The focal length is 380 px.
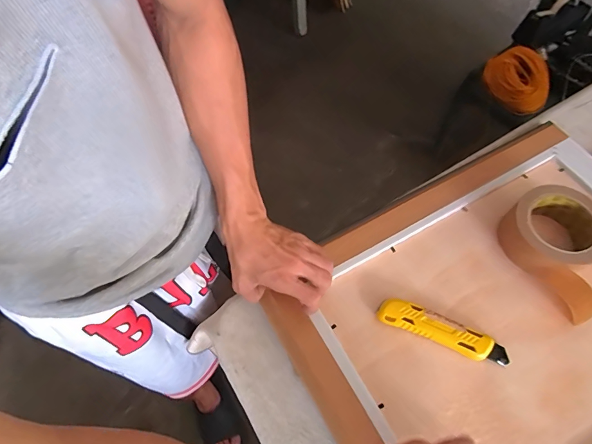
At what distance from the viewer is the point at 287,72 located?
196.6 cm

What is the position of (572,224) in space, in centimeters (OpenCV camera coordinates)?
(36.1, 0.4, 49.8)

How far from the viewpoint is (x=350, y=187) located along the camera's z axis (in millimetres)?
1463

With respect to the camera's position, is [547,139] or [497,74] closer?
[547,139]

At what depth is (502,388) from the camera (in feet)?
1.379

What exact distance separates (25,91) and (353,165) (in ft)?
4.592

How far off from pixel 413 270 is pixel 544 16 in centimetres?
114.5

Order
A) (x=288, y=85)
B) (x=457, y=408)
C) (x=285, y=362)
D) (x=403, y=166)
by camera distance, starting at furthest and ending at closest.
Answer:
(x=288, y=85)
(x=403, y=166)
(x=285, y=362)
(x=457, y=408)

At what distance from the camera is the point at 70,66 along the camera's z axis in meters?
0.199

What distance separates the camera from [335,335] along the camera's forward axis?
44.9 centimetres

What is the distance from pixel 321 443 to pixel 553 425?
0.245 meters

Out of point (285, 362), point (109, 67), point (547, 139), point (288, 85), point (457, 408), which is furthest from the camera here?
point (288, 85)

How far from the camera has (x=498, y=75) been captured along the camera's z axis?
112.2cm

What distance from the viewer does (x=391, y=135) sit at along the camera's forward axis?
164.9cm

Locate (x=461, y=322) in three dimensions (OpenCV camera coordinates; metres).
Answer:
(0.195, 0.119, 0.451)

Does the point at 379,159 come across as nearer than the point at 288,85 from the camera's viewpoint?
Yes

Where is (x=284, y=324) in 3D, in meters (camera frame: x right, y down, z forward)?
(-0.014, 0.123, 0.456)

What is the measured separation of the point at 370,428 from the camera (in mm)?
399

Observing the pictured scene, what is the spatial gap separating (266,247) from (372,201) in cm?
104.8

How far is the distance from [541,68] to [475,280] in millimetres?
918

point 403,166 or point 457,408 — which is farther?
point 403,166

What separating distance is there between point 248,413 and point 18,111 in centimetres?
38.6

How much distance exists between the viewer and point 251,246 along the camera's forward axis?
0.420 meters
